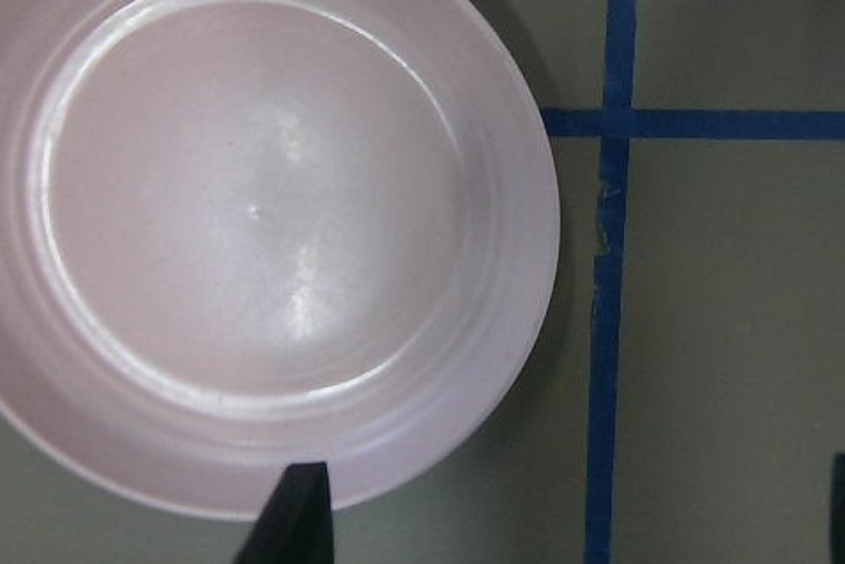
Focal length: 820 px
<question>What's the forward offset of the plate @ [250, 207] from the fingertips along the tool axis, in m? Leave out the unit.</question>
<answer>0.12</answer>
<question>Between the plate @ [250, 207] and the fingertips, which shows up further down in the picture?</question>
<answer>the fingertips</answer>
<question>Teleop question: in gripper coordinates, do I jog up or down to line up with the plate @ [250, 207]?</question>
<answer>up</answer>
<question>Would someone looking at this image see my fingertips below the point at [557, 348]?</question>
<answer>yes</answer>
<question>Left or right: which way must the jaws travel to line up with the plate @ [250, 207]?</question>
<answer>left</answer>
